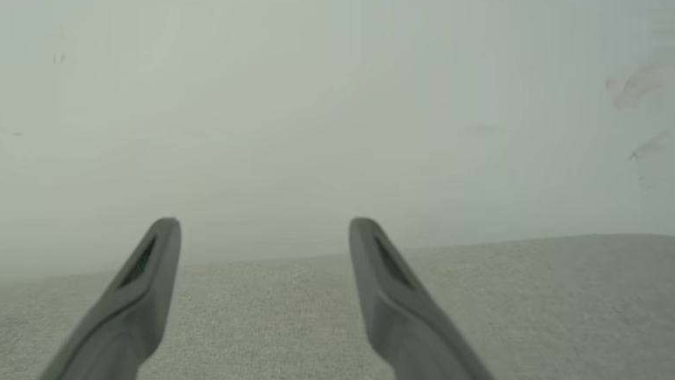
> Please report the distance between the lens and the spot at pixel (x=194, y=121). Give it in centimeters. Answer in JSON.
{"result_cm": 56.2}
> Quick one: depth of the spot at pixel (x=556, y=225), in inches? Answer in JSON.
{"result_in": 25.5}
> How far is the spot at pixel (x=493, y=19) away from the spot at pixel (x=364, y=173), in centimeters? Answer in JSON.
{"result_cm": 23.6}
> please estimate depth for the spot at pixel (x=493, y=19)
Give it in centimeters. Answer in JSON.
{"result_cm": 54.2}
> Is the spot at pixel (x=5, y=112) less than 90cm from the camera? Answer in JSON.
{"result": true}
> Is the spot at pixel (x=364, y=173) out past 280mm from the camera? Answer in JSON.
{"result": true}
